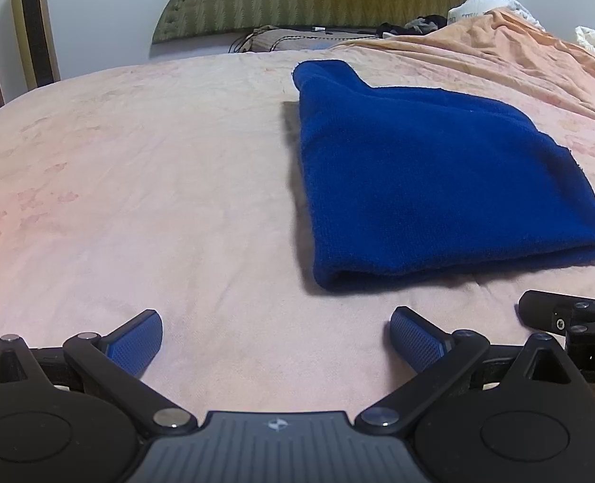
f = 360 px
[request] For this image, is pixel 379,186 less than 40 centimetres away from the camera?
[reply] yes
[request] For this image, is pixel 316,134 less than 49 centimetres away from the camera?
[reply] yes
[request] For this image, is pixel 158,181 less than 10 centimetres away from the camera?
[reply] no
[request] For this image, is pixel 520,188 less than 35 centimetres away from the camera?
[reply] yes
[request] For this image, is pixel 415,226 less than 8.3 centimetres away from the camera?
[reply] no
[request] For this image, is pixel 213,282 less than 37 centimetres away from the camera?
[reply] yes
